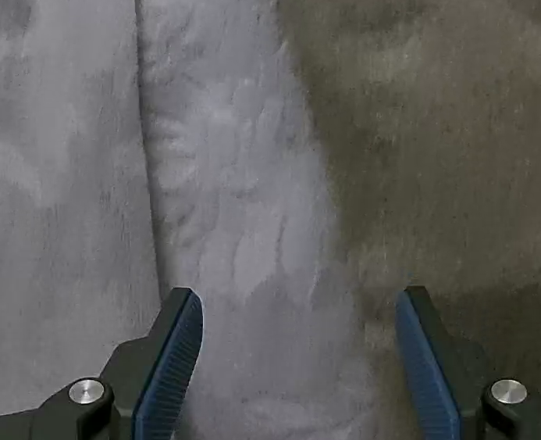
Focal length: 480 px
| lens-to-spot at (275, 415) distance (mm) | 170 |
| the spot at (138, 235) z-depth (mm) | 163 |
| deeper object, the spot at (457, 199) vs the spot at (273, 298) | spot at (273, 298) |
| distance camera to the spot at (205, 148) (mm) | 169 |
